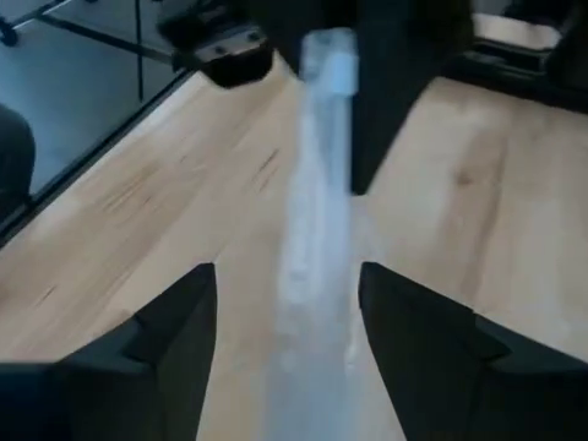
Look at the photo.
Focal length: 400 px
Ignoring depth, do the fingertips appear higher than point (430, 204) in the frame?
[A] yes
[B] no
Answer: [B] no
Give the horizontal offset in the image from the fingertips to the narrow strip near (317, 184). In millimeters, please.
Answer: 12 mm to the right.
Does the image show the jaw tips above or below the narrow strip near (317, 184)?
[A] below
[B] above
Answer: [A] below
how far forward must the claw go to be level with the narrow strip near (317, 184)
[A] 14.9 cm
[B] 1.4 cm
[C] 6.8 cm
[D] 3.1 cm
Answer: [D] 3.1 cm
